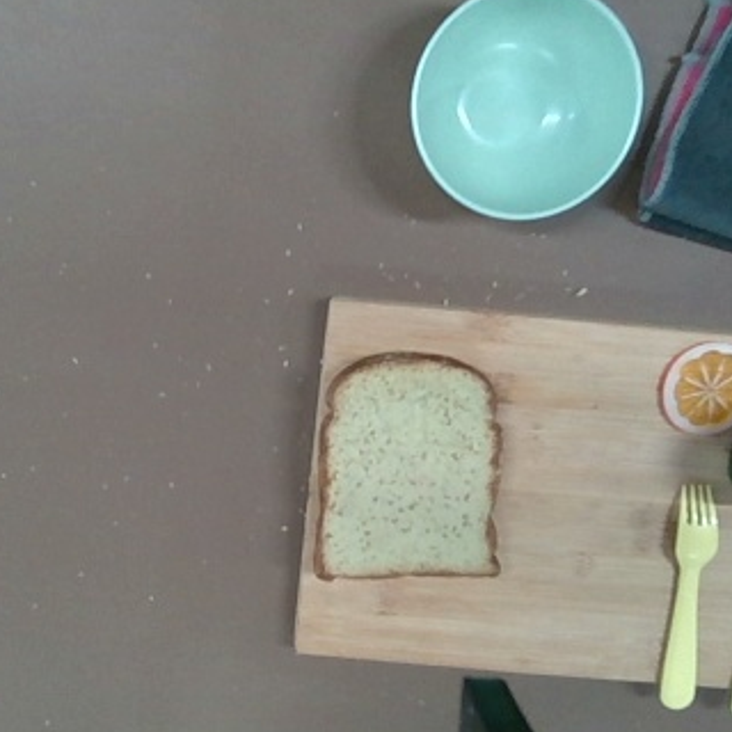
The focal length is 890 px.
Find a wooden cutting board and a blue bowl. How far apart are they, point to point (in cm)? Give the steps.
Wooden cutting board: at (593, 470), depth ≈ 55.0 cm
Blue bowl: at (527, 81), depth ≈ 49.3 cm
Offset across the image ≈ 23.1 cm
Depth offset = 55.0 - 49.3 = 5.7 cm
Straight-line distance = √(offset across the image² + depth offset²) = √(23.1² + 5.7²) = 23.8 cm
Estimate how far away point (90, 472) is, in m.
0.574
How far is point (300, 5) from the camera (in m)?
0.500
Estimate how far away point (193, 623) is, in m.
0.599
